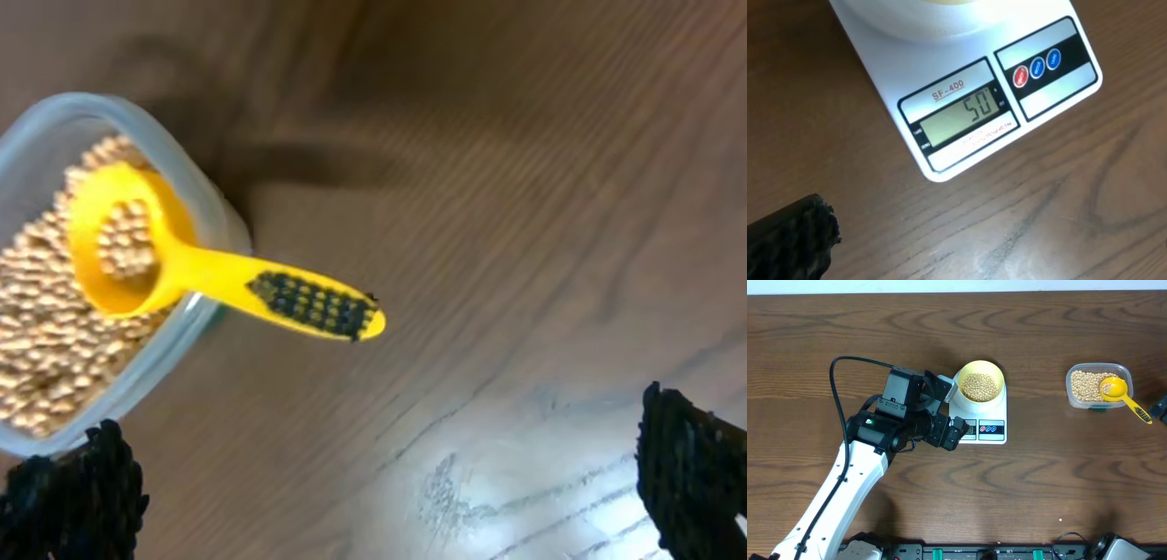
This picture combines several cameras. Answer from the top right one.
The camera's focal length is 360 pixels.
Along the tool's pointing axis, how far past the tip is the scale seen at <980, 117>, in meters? Approx. 0.142 meters.
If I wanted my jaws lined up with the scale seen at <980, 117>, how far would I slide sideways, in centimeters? 1.7 centimeters to the left.
